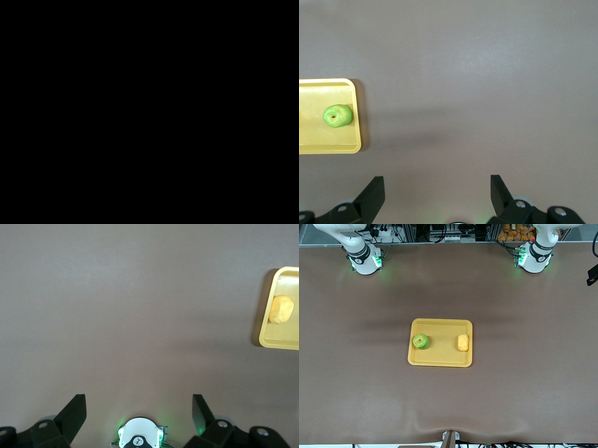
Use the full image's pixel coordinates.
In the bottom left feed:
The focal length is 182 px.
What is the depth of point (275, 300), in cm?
58.9
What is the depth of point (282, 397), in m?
0.678
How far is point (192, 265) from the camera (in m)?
0.582
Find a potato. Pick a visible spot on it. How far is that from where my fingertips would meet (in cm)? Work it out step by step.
Where the fingertips would meet: pixel (139, 406), depth ≈ 16.4 cm
Potato: pixel (281, 309), depth ≈ 58.7 cm
Forward = object depth - fingertip depth = 58.7 - 16.4 = 42.3 cm
Right of the fingertips ≈ 43.8 cm
Down from the fingertips ≈ -15.5 cm
Total distance = √(forward² + right² + down²) = √(42.3² + 43.8² + (-15.5)²) = 62.8 cm
